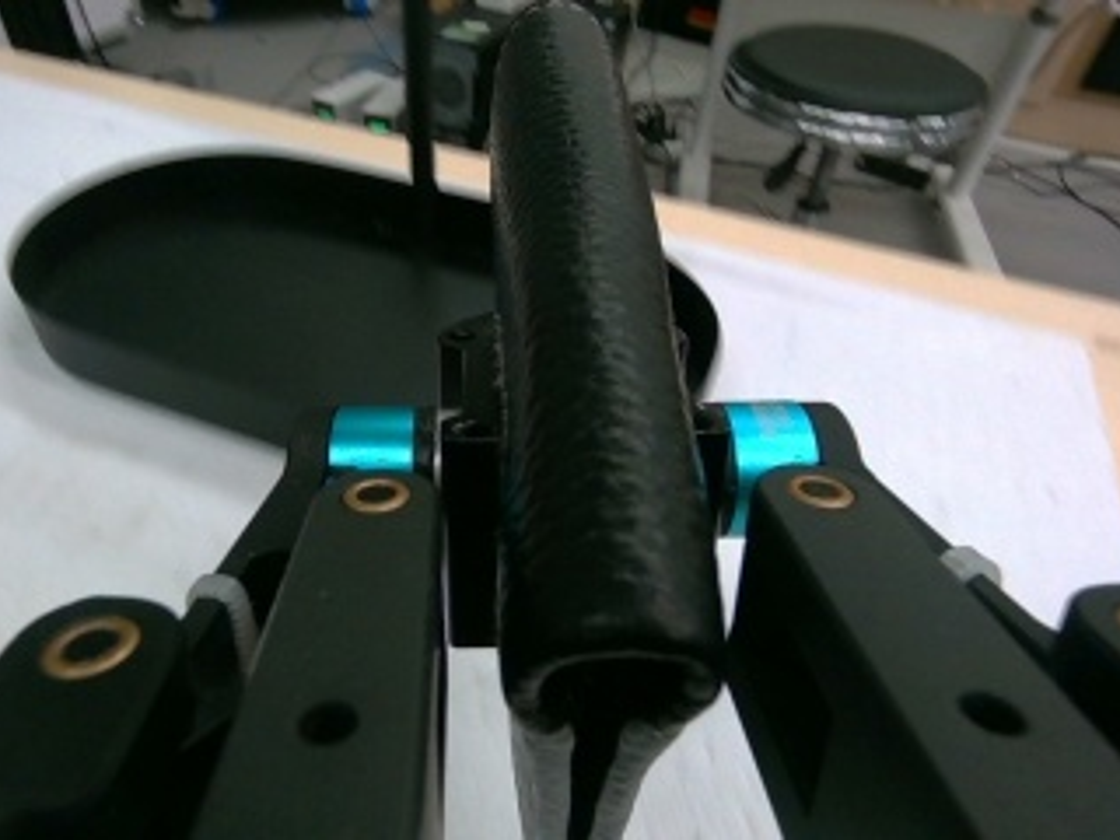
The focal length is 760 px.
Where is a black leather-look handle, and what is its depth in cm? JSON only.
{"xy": [610, 589], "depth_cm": 6.6}
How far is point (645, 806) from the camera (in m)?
0.192
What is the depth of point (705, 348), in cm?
29.6
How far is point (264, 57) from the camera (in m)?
2.223
